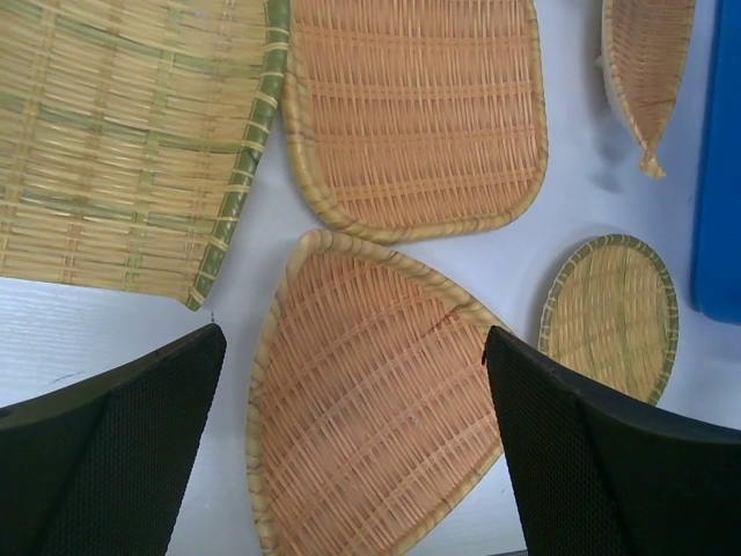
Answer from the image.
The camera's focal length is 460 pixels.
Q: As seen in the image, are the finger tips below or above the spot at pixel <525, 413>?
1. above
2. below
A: 1
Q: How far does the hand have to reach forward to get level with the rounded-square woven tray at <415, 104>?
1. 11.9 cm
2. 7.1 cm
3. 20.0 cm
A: 3
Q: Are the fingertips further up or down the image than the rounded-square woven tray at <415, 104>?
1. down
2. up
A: 1
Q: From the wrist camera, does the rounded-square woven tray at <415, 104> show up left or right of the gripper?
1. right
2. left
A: 1
